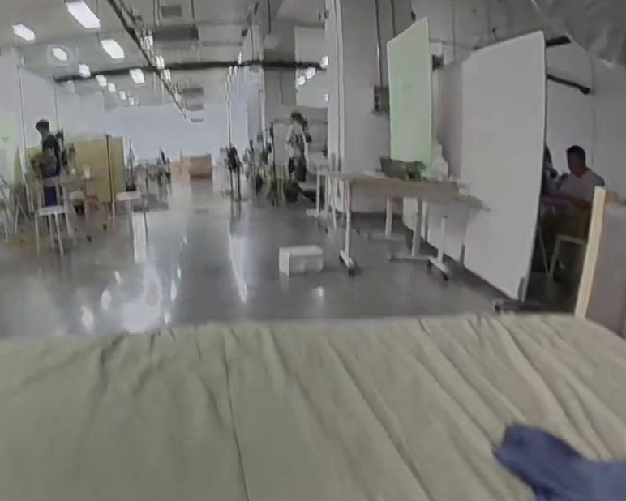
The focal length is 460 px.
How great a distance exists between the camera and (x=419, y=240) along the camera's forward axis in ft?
15.447

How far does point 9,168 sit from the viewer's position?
627.2cm

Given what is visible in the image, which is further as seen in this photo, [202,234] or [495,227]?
[202,234]

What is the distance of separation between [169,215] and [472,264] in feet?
13.546

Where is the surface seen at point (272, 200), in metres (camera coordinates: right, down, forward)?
(-0.595, -0.779, 7.239)

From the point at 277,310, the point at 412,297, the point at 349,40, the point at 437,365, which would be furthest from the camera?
the point at 349,40

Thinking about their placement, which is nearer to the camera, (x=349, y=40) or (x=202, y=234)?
(x=202, y=234)

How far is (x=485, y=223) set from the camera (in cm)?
345.6

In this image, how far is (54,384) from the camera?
0.702m

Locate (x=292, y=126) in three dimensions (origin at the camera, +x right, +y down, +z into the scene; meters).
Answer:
(-0.252, -1.933, 7.199)

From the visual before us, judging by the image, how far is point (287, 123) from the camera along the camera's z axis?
725.2cm

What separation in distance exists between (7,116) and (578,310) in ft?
25.828

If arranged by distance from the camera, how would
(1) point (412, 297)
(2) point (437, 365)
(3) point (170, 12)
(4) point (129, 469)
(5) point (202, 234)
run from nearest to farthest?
(4) point (129, 469) < (2) point (437, 365) < (1) point (412, 297) < (5) point (202, 234) < (3) point (170, 12)

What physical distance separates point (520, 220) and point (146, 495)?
3.011 meters

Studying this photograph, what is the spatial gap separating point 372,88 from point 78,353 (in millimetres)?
5792

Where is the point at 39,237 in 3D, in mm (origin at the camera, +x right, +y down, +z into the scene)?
(-2992, -287, 4590)

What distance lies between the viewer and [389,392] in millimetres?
754

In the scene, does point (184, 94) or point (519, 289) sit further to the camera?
point (184, 94)

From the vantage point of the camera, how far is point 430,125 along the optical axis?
3.978 meters

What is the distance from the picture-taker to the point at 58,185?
501.8 centimetres

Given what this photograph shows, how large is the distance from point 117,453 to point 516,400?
669mm

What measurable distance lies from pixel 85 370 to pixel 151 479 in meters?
0.370

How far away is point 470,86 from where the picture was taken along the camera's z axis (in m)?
3.618
